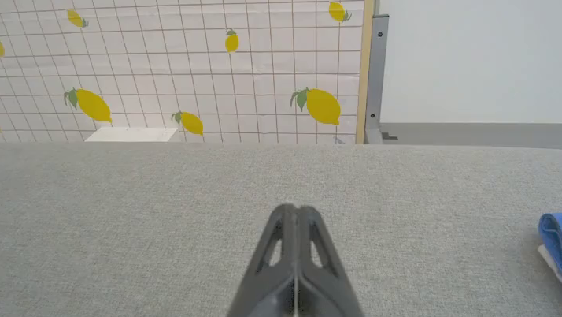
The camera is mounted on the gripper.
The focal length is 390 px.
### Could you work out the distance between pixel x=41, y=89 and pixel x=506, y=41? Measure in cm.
117.8 centimetres

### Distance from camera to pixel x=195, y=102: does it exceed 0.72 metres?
Yes

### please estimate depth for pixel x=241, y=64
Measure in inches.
35.3 inches

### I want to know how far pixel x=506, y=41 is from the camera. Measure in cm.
97.5 centimetres

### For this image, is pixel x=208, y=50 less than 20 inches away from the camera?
No

